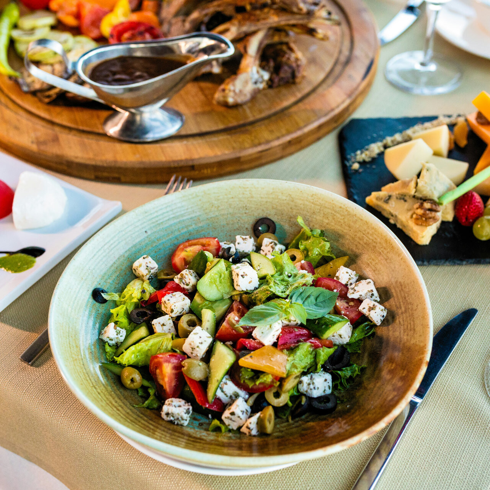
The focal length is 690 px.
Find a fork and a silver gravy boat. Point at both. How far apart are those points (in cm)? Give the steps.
Fork: at (44, 337), depth ≈ 51.4 cm
Silver gravy boat: at (140, 94), depth ≈ 64.5 cm
Offset across the image ≈ 21.5 cm
Depth offset = 64.5 - 51.4 = 13.1 cm
Total distance = √(offset across the image² + depth offset²) = √(21.5² + 13.1²) = 25.2 cm
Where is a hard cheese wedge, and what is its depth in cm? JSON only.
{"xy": [402, 215], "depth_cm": 58.8}
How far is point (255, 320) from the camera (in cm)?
44.1
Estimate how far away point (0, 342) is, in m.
0.523
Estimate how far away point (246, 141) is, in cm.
67.2
